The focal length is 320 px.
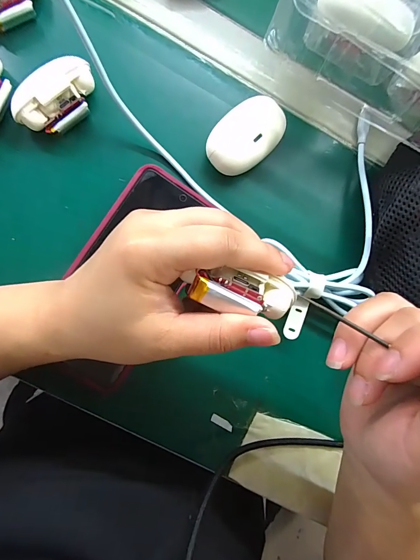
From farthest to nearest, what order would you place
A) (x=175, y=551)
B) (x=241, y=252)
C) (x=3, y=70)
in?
(x=3, y=70) > (x=175, y=551) > (x=241, y=252)

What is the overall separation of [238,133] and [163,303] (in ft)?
0.521

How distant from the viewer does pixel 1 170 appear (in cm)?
24.9

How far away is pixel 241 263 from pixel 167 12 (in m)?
0.250

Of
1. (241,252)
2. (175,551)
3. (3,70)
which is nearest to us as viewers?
(241,252)

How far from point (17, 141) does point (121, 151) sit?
3.11 inches

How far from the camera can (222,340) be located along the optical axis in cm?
15.1

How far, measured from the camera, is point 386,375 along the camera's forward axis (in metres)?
0.137

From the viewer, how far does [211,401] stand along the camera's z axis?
26.6cm

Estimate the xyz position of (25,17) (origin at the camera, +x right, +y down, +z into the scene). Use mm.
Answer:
(-141, -201, 247)

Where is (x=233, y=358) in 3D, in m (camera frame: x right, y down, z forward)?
(0.020, 0.065, 0.269)

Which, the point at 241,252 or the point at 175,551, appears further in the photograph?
the point at 175,551

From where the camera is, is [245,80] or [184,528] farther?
[245,80]

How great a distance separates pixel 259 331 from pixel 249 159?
6.17 inches

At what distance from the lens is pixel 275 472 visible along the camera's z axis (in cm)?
26.9

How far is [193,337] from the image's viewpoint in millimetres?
152

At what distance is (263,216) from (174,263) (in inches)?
5.96

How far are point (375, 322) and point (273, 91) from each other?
21.9cm

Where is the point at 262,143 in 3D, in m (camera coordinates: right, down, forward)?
(0.040, -0.106, 0.249)

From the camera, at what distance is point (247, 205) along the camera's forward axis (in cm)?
27.2

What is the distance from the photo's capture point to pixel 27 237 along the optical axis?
9.84 inches

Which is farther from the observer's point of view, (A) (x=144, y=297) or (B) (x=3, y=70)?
(B) (x=3, y=70)

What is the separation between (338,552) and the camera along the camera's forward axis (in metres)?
0.231
